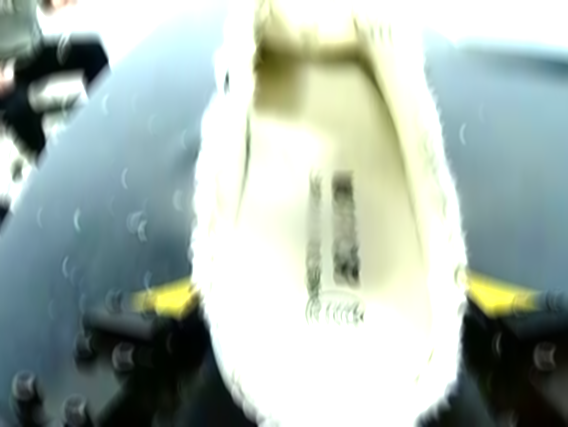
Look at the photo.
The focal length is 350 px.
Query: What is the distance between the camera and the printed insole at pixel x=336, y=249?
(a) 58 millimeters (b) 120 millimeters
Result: b
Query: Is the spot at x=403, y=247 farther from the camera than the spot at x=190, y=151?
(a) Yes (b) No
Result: b
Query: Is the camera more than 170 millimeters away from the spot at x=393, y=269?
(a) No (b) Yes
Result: a
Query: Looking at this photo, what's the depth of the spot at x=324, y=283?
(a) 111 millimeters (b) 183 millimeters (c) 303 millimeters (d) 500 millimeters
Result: a
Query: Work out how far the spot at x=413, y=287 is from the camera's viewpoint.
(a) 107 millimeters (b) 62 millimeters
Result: a
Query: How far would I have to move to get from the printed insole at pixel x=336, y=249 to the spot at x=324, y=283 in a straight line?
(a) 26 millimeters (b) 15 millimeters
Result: b
